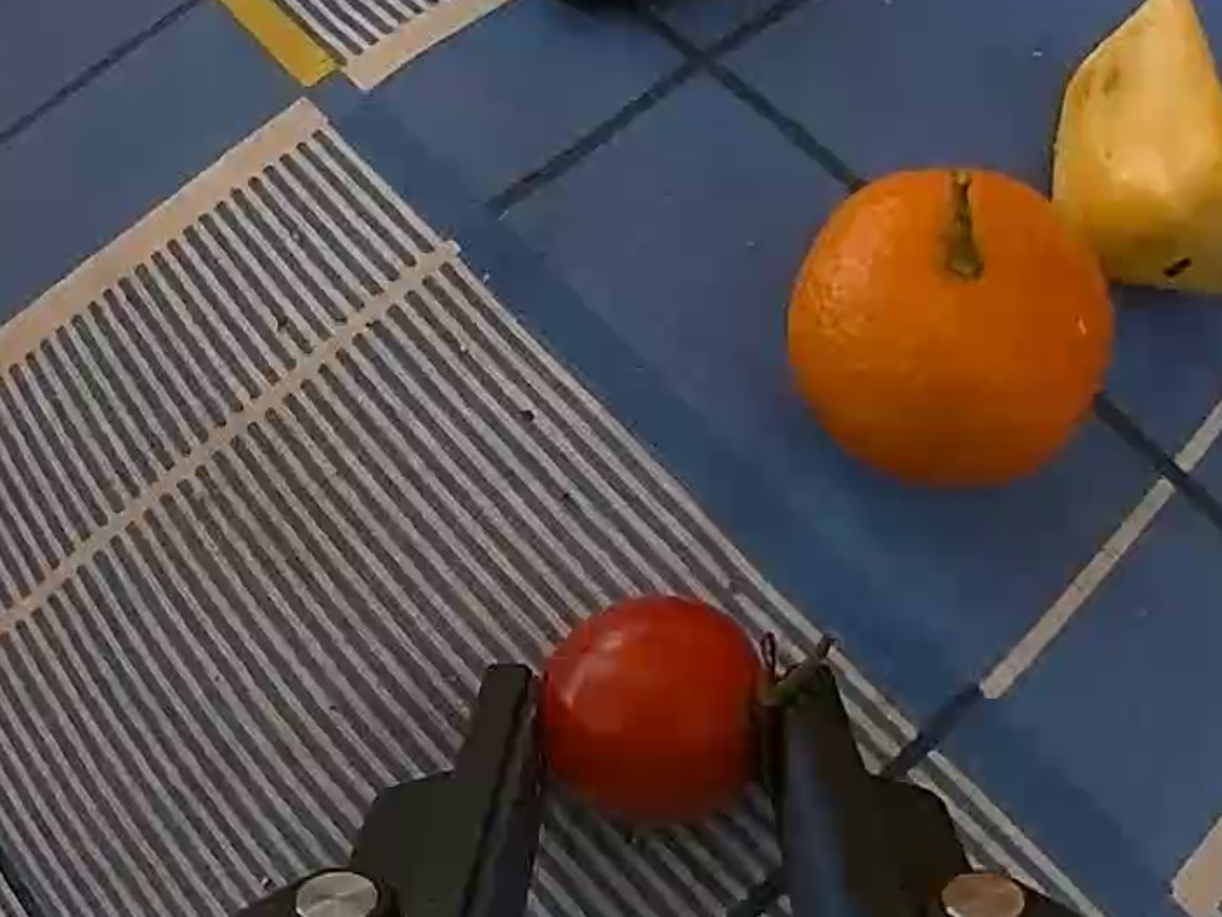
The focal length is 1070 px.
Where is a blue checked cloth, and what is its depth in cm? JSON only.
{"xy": [259, 316], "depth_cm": 14.8}
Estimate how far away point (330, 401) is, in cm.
14.3
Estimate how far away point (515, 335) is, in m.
0.146
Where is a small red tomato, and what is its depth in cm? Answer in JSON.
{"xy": [654, 683], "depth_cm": 10.9}
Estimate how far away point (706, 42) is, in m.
0.166
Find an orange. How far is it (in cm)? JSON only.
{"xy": [952, 307], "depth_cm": 11.2}
